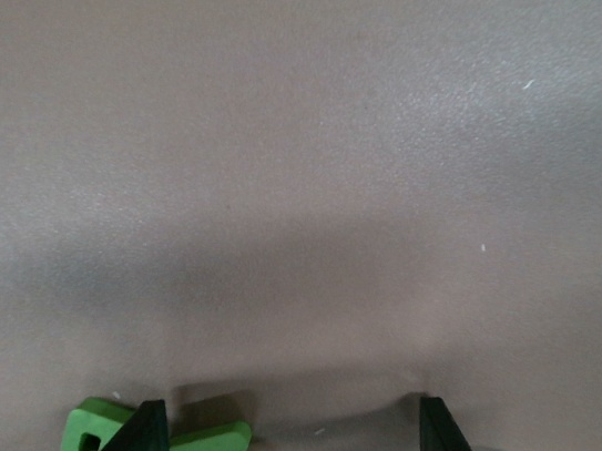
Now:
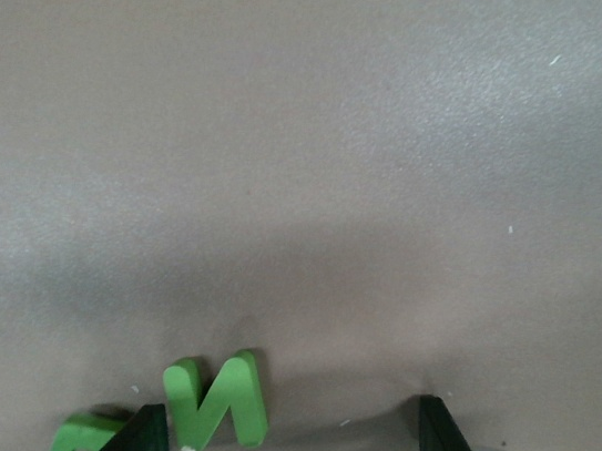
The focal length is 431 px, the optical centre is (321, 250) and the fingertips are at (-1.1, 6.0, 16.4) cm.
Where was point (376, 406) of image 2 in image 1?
[374, 401]
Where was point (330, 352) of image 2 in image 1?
[328, 349]
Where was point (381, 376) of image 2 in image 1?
[379, 372]
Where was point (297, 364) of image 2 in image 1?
[296, 360]
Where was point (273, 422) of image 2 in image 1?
[272, 416]
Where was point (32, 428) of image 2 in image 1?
[42, 416]
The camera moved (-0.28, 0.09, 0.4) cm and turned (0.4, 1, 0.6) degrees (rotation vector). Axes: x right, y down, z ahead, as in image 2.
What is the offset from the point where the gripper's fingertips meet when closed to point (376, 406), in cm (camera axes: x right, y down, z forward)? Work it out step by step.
Same point in image 1: (374, 401)
Lens distortion: small
Without the rotation = (374, 401) rotated by (-0.4, -1, -0.6) degrees = (368, 404)
Shift in x = 368 - 376 = -8 px, too small to triangulate
Depth by eye ≈ 14.6 cm
Right of the camera = (x - centre x) * depth / focal length = (376 - 321) * 14.6 / 431 = 1.9 cm
Down from the camera = (y - centre y) * depth / focal length = (406 - 250) * 14.6 / 431 = 5.3 cm
Offset = (right, down, depth) - fingertips = (1.9, 5.3, 14.6) - (-1.1, 6.0, 16.4) = (3.0, -0.7, -1.8) cm
Between the fingers? maybe
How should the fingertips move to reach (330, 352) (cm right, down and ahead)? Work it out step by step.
Same point in image 1: (328, 349)
Lens distortion: small
Without the rotation = (328, 349) rotated by (-0.4, -1, -0.6) degrees = (322, 352)
Shift in x = 322 - 330 = -8 px, too small to triangulate
Depth by eye ≈ 14.5 cm
Right of the camera = (x - centre x) * depth / focal length = (330 - 321) * 14.5 / 431 = 0.3 cm
Down from the camera = (y - centre y) * depth / focal length = (352 - 250) * 14.5 / 431 = 3.4 cm
Offset = (right, down, depth) - fingertips = (0.3, 3.4, 14.5) - (-1.1, 6.0, 16.4) = (1.4, -2.6, -1.9) cm
Between the fingers? no
